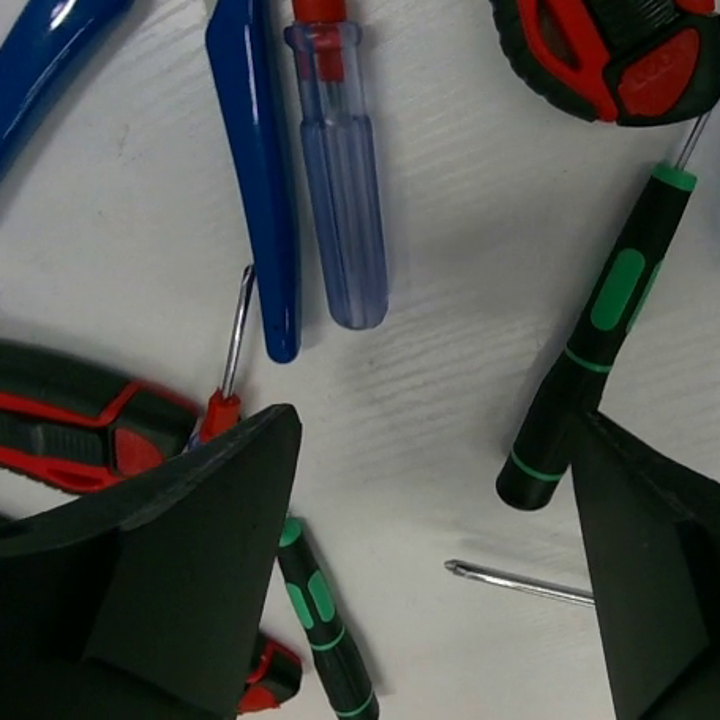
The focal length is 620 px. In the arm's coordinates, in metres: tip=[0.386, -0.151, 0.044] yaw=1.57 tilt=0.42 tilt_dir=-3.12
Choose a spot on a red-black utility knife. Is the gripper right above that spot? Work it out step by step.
Red-black utility knife: at (616, 41)
Going straight down, the gripper lands at: (436, 373)
Offset right in the picture ≈ 0.035 m
Offset up in the picture ≈ 0.082 m
Picture right, in the arm's axes = (cos(yaw), sin(yaw)) = (cos(1.57), sin(1.57)) = (0.001, 1.000)
Picture up, in the arm's axes = (-sin(yaw), cos(yaw)) = (-1.000, 0.001)
Move = offset right · picture right + offset up · picture up = 0.035 · (0.001, 1.000) + 0.082 · (-1.000, 0.001) = (-0.082, 0.035) m
Target = tip + move = (0.386, -0.151) + (-0.082, 0.035) = (0.304, -0.116) m
Distance to move = √((-0.082)² + 0.035²) = 0.089 m
Lined up (within 0.02 m)? 0.089 ≥ 0.02, so no
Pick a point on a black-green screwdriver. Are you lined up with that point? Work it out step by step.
Black-green screwdriver: at (572, 389)
Going straight down, the gripper lands at: (436, 373)
Offset right in the picture ≈ 0.035 m
Offset up in the picture ≈ 0.003 m
Picture right, in the arm's axes = (cos(yaw), sin(yaw)) = (cos(1.57), sin(1.57)) = (0.001, 1.000)
Picture up, in the arm's axes = (-sin(yaw), cos(yaw)) = (-1.000, 0.001)
Move = offset right · picture right + offset up · picture up = 0.035 · (0.001, 1.000) + 0.003 · (-1.000, 0.001) = (-0.003, 0.035) m
Target = tip + move = (0.386, -0.151) + (-0.003, 0.035) = (0.383, -0.116) m
Distance to move = √((-0.003)² + 0.035²) = 0.035 m
Lined up (within 0.02 m)? 0.035 ≥ 0.02, so no
